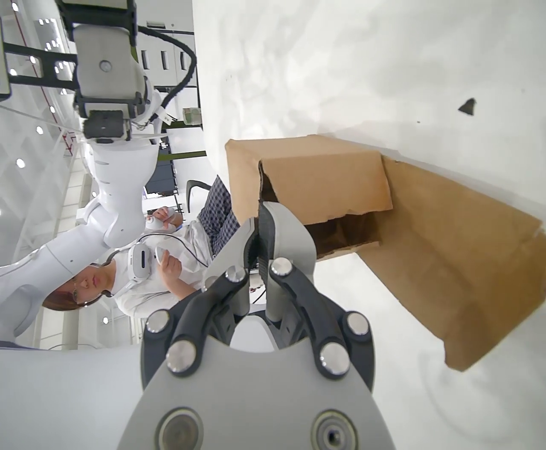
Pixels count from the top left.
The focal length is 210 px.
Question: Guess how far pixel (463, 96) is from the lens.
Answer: Approximately 0.088 meters.

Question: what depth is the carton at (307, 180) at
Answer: Approximately 0.116 meters.

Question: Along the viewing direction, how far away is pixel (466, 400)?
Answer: Approximately 0.116 meters.

